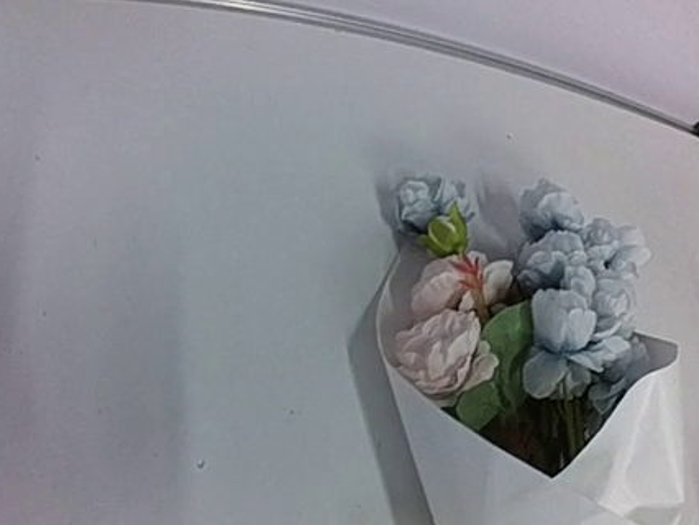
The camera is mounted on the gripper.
- which farther the flowers located at [563, 302] or the paper located at [555, 515]: The flowers.
- nearer item, the spot at pixel [256, 181] vs the spot at pixel [87, 304]: The spot at pixel [87, 304].
- camera depth of the spot at pixel [501, 435]: 30.2 centimetres.
